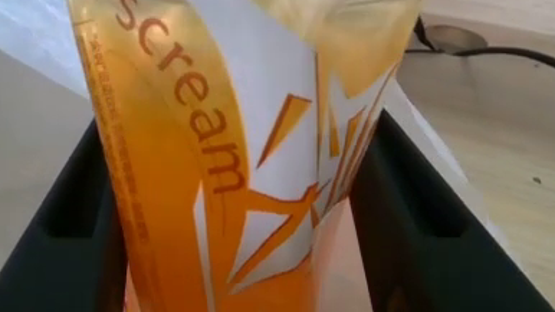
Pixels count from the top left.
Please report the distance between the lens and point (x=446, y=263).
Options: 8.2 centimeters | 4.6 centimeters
8.2 centimeters
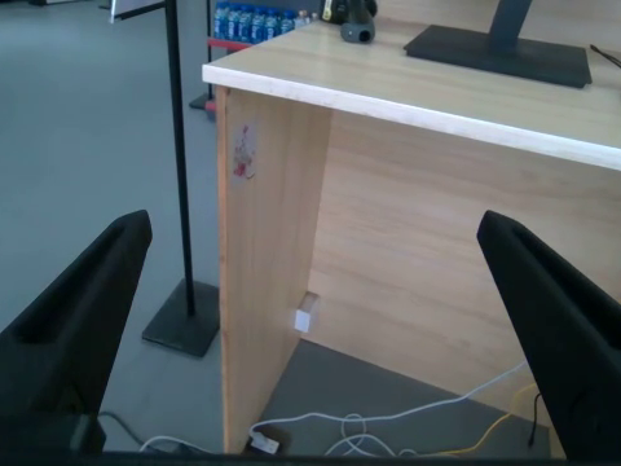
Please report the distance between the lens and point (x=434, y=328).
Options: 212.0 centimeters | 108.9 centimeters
108.9 centimeters
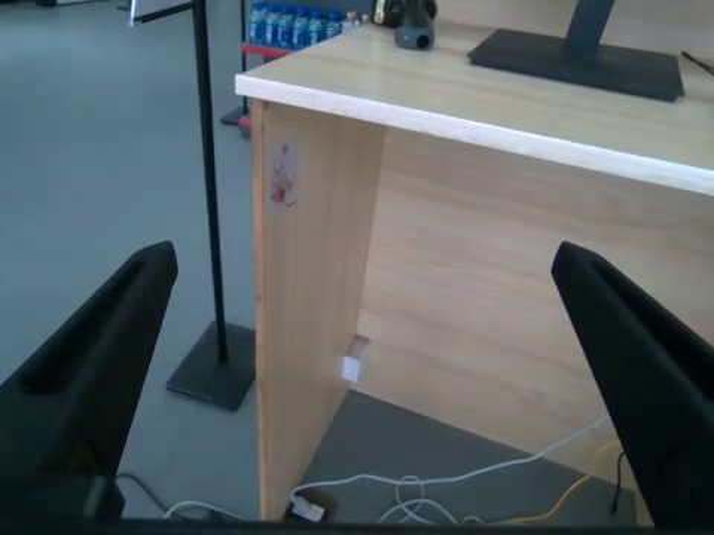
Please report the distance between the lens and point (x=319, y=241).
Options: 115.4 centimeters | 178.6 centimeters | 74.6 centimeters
74.6 centimeters
